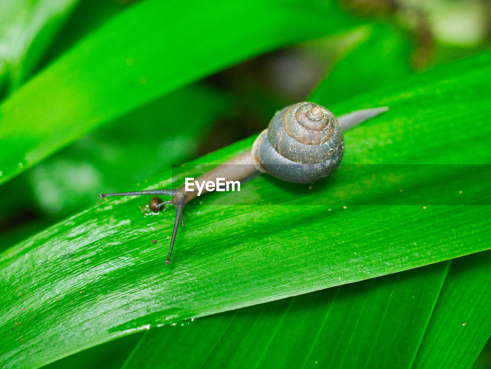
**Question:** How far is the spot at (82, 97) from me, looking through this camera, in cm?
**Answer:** 8.3

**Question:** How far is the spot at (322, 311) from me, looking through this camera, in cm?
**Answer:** 7.5

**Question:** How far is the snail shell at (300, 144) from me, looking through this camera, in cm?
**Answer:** 7.8

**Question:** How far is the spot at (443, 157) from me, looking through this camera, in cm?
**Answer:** 7.9

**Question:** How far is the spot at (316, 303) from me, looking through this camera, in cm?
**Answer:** 7.6

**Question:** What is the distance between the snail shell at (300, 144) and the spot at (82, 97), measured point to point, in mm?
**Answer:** 49

